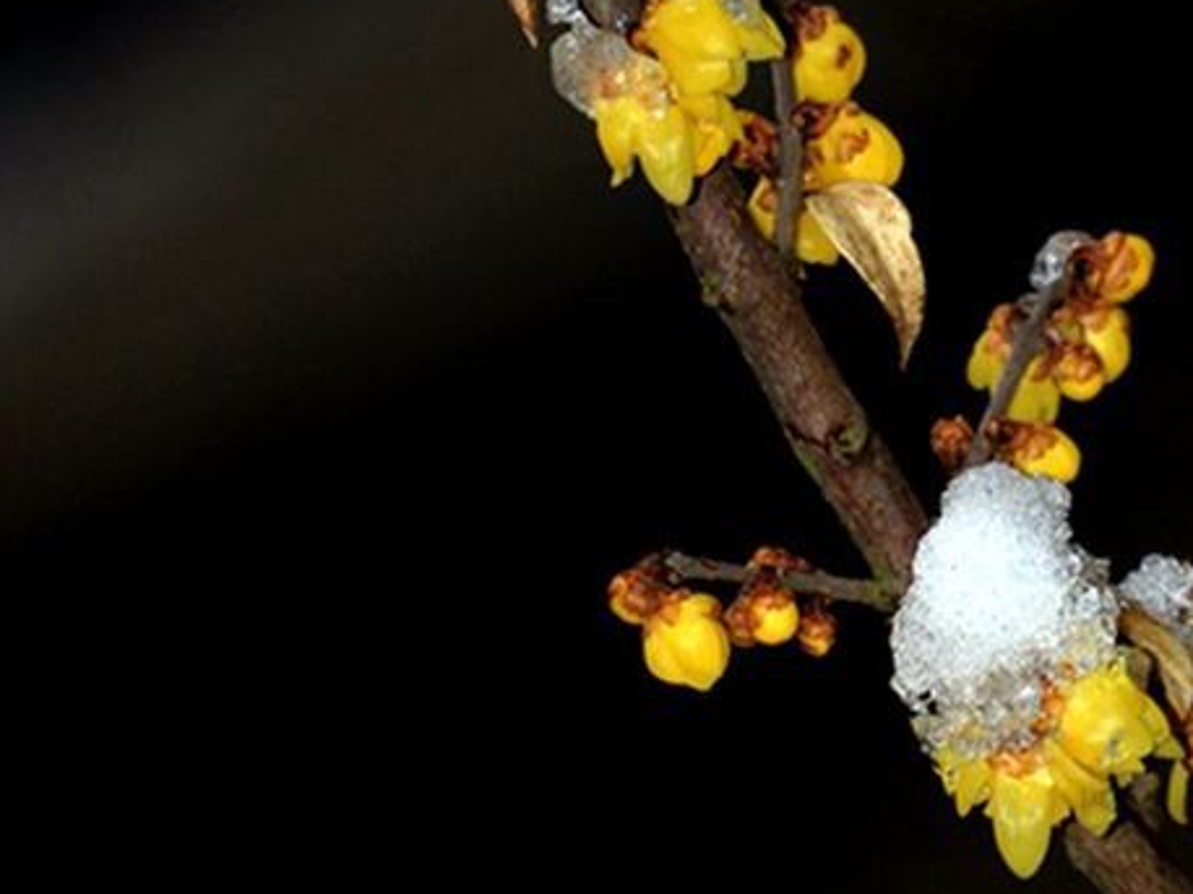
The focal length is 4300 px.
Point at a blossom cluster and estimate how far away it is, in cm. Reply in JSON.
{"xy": [1071, 671], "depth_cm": 42.5}
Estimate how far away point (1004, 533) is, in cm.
42.7
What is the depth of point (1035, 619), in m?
0.423
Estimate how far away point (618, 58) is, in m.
0.428
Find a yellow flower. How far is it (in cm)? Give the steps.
Location: (1061, 767)
Edge pixels: (993, 822), (1150, 702)
Size in pixels = sqrt((1150 - 993)^2 + (822 - 702)^2) = 198 px
Real size: about 2.0 cm
Depth = focal length * real size / size in pixels = 4300 * 2.0 / 198 = 43.4 cm
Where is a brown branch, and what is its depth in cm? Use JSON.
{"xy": [811, 379], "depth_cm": 43.4}
